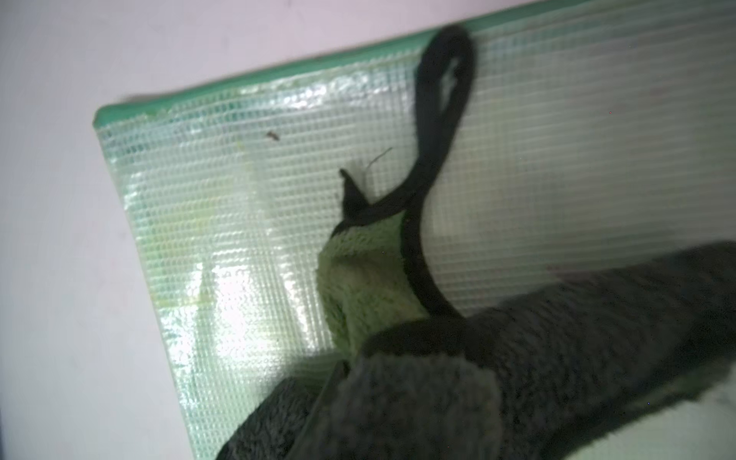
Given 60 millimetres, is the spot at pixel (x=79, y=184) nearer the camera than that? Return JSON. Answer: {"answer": false}
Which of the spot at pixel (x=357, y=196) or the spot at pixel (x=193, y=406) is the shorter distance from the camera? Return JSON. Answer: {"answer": "spot at pixel (x=357, y=196)"}
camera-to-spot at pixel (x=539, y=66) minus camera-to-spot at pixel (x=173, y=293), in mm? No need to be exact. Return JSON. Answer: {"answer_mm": -27}
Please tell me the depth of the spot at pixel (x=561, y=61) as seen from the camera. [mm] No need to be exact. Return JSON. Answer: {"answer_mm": 95}
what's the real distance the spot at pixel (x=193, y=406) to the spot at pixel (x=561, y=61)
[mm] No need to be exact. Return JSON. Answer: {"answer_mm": 217}
